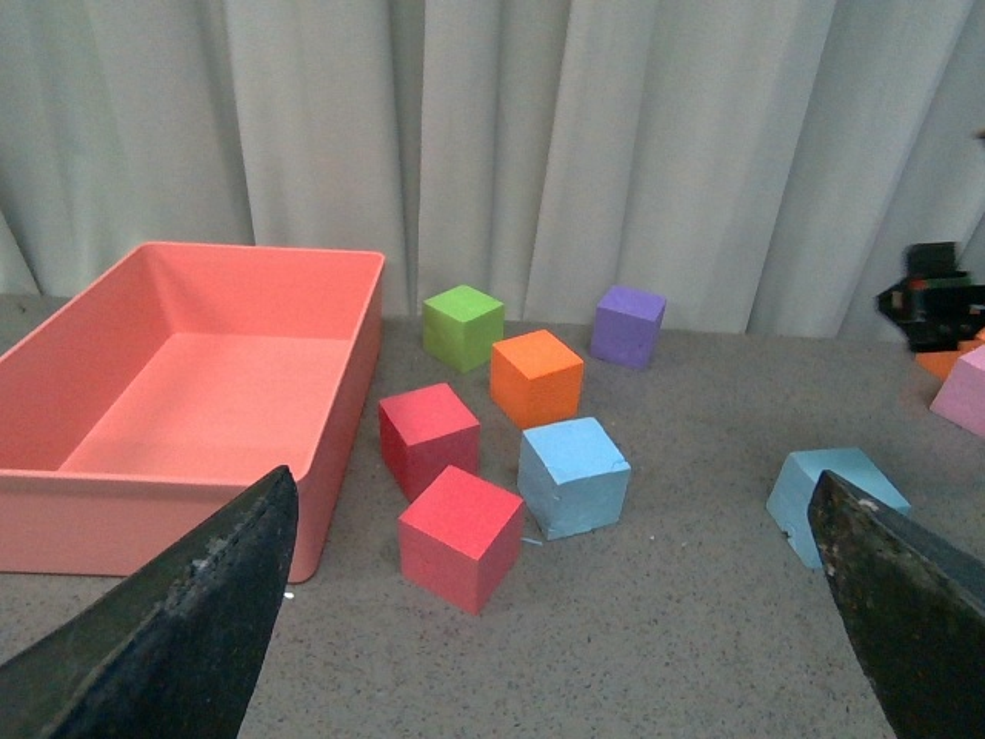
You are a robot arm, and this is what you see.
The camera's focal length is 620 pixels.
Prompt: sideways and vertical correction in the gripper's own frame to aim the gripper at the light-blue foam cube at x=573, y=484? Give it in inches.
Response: Right by 2 in, down by 8 in.

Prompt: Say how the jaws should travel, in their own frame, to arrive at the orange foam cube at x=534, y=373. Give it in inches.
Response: Right by 1 in, down by 8 in, forward by 15 in.

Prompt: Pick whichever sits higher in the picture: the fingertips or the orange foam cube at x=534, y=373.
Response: The orange foam cube at x=534, y=373.

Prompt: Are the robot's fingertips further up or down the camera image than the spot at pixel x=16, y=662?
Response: Up.

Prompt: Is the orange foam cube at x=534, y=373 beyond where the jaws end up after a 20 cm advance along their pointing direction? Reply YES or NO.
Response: YES.

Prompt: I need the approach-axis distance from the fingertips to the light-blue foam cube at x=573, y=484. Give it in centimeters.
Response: 25 cm.

